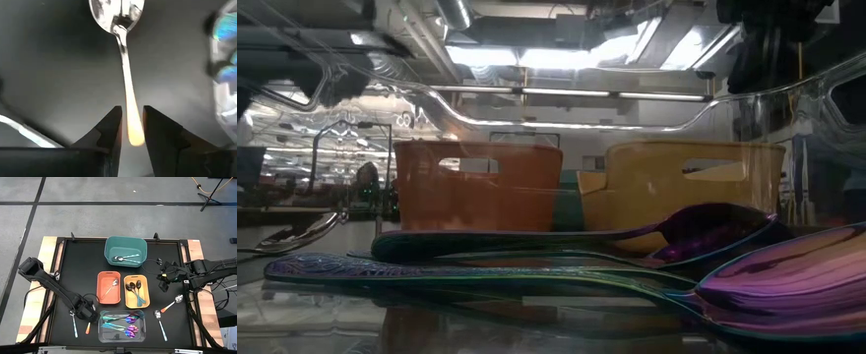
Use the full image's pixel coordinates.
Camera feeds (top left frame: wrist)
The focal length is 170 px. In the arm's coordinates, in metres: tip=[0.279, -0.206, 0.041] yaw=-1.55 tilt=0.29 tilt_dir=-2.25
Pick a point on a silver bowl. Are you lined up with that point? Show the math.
Silver bowl: pixel (116, 3)
Where the gripper would land: (115, 76)
Gap right in the picture ≈ -0.001 m
Gap up in the picture ≈ 0.059 m
Picture right, in the arm's axes = (cos(yaw), sin(yaw)) = (cos(-1.55), sin(-1.55)) = (0.021, -1.000)
Picture up, in the arm's axes = (-sin(yaw), cos(yaw)) = (1.000, 0.021)
Move = gap right × picture right + gap up × picture up = -0.001 × (0.021, -1.000) + 0.059 × (1.000, 0.021) = (0.059, 0.002) m
Goal = tip + move = (0.279, -0.206) + (0.059, 0.002) = (0.338, -0.204) m
Distance to move = √(0.059² + 0.002²) = 0.059 m
Lined up (within 0.02 m)? 0.059 ≥ 0.02, so no
